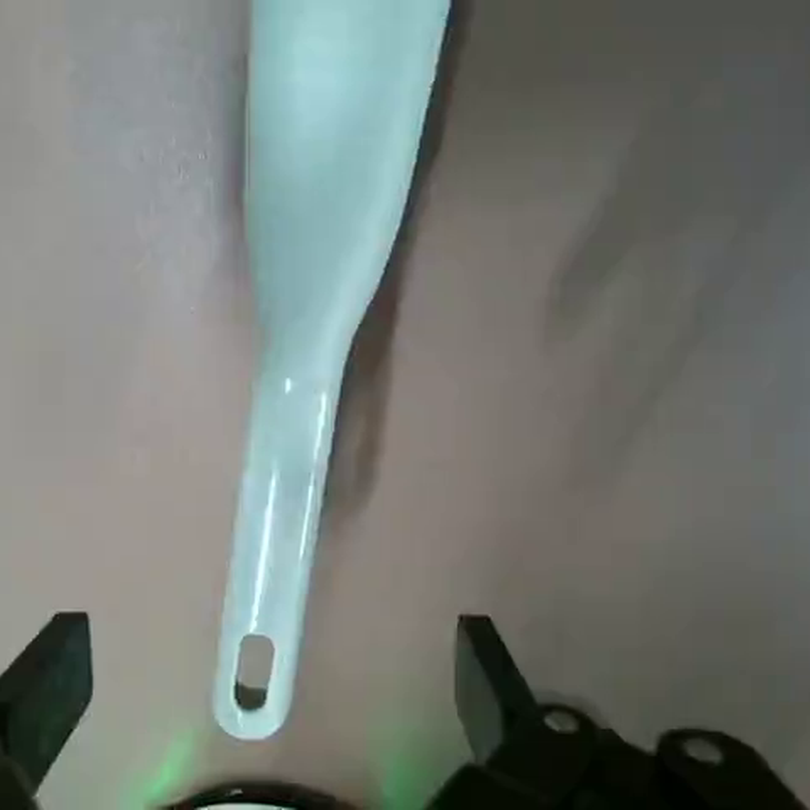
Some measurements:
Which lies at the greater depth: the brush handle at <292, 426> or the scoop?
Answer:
the brush handle
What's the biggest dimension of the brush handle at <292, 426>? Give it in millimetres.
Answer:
112 millimeters
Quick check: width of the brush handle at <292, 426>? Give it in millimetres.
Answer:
23 millimeters
